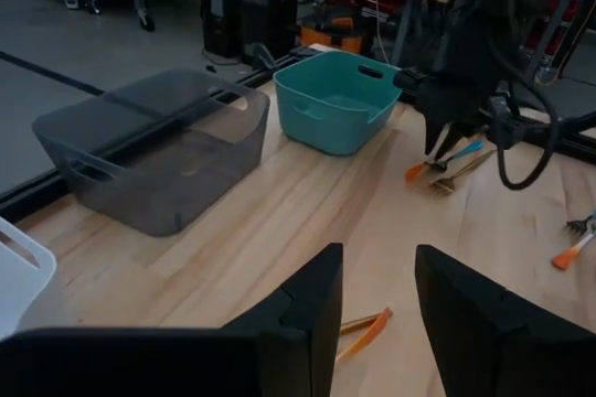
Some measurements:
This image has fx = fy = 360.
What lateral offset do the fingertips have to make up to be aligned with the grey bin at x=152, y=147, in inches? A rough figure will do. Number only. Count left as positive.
10
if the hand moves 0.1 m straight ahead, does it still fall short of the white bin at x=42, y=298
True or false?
False.
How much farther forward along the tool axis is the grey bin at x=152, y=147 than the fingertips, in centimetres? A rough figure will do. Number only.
33
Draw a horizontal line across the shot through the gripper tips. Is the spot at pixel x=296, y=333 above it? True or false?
False.
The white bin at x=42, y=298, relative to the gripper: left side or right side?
left
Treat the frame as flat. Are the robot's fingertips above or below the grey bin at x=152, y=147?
Below.
